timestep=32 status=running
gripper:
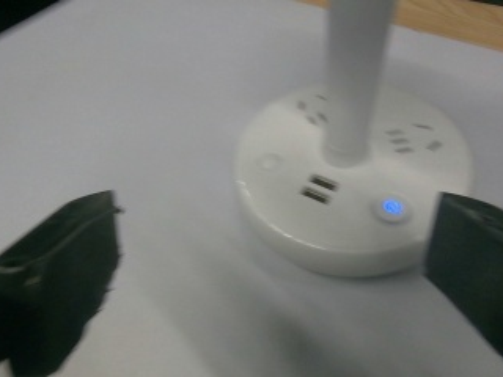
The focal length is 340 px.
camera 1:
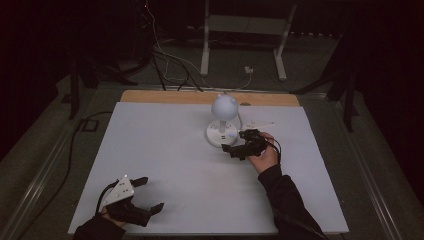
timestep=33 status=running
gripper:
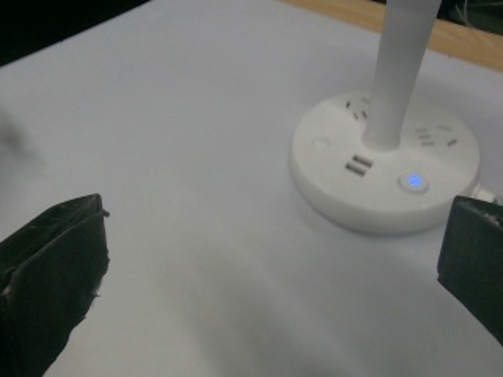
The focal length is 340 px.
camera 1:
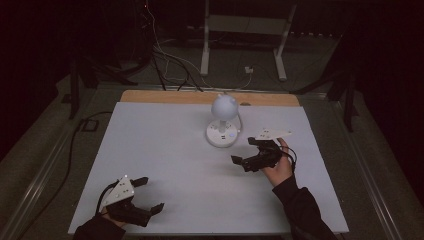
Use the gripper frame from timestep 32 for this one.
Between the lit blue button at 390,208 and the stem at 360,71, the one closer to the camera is the stem.
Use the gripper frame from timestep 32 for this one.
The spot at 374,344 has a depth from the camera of fifteen centimetres.
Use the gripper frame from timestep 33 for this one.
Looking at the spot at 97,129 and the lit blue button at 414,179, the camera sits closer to the lit blue button at 414,179.
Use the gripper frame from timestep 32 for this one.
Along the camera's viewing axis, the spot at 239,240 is nineteen centimetres out.
